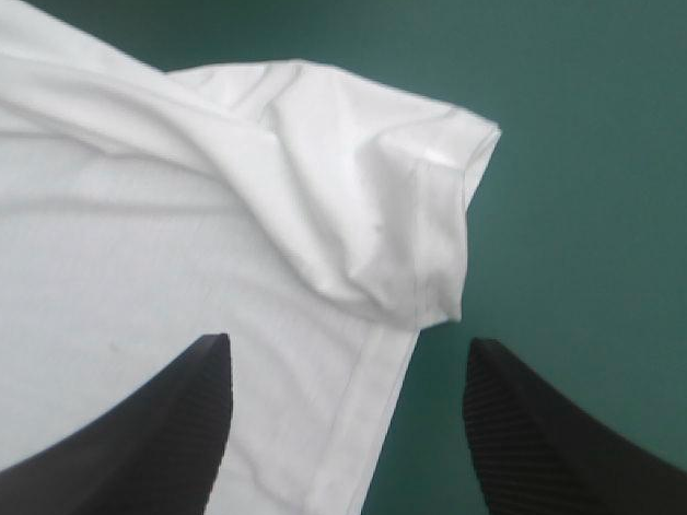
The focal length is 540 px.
the T-shirt located at 159,247 distance from viewpoint (millimeters) ... 292
viewer distance to the spot at 583,83 (millimeters) ... 272
depth to the spot at 557,153 (millimeters) ... 271
estimated depth of the spot at 445,44 (millimeters) ... 283
depth at the spot at 170,86 (millimeters) ... 295
the spot at 677,124 depth (millimeters) ... 265
camera depth of the spot at 380,459 (millimeters) ... 272
